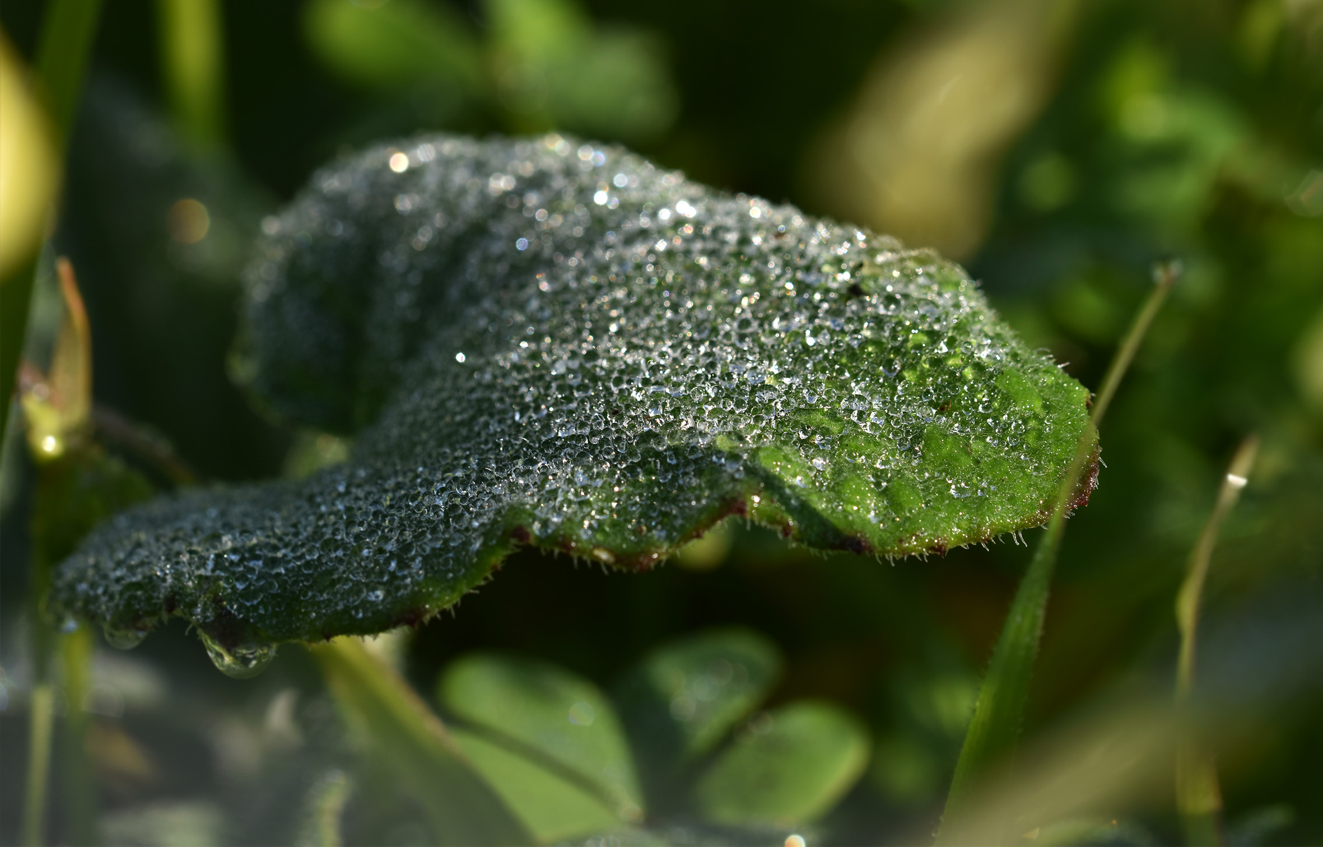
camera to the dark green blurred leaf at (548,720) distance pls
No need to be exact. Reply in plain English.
Relative to the camera, the dark green blurred leaf at (548,720) sits at a depth of 3 inches.

